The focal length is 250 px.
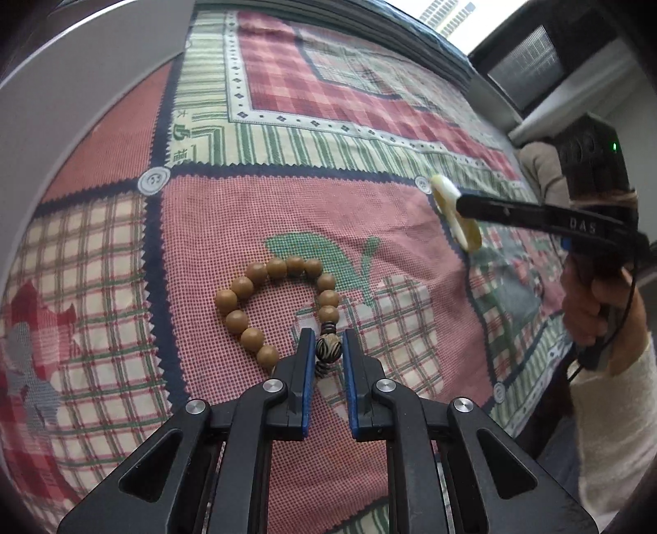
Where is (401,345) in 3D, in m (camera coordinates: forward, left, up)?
(0.163, -0.051, -0.050)

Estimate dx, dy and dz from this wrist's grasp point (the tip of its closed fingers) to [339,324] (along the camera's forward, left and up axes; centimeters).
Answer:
(1.8, -0.8, 0.4)

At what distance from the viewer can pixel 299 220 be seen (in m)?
0.162

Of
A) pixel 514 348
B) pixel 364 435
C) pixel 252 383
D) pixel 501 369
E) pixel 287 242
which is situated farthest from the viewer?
pixel 514 348

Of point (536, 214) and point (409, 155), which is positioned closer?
point (536, 214)

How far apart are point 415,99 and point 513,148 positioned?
2.551 ft

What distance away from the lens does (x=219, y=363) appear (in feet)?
0.368

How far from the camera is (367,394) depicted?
3.05 inches

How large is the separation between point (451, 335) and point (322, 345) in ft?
0.401

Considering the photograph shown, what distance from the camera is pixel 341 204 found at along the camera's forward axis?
0.183 m

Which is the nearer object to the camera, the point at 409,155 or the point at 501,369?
the point at 501,369

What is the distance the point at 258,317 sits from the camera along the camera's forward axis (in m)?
0.130

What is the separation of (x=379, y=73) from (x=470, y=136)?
230 millimetres

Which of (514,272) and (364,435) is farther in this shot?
(514,272)

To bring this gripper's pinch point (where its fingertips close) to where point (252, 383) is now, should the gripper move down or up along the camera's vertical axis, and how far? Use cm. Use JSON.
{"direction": "down", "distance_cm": 2.1}

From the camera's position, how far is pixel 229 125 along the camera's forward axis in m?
0.164

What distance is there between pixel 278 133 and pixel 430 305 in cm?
18.3

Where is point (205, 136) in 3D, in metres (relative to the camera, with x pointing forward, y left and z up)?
(0.152, 0.089, 0.100)

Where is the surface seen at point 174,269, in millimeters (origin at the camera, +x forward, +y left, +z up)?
(117, 80, 2)

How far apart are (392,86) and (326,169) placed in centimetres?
28.4

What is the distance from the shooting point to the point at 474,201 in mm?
158

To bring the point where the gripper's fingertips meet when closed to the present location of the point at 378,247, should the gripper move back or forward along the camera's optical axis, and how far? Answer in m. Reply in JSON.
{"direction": "forward", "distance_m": 0.049}

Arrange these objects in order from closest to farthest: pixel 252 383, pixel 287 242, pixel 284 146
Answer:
pixel 252 383 < pixel 287 242 < pixel 284 146

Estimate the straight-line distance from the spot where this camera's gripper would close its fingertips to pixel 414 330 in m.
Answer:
0.076

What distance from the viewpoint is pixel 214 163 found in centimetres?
14.8

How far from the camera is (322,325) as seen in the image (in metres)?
0.130

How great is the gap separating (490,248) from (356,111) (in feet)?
0.741
